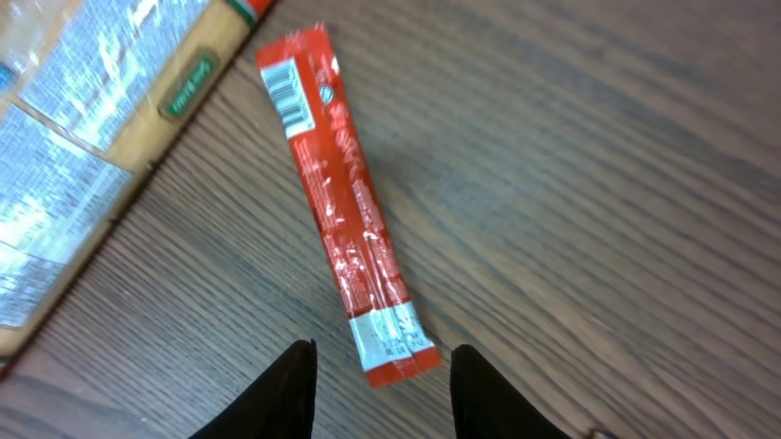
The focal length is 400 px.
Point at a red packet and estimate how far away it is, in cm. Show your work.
Position in the image: (297, 61)
Endpoints: (287, 36), (406, 377)
Size in the image = √((406 - 287)² + (377 - 36)²) = 361 px
True size ≈ 15.8 cm
Distance = focal length × true size / size in the image = 400 × 15.8 / 361 = 17.5 cm
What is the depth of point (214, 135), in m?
0.18
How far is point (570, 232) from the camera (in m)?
0.18
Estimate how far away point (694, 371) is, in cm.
18.2
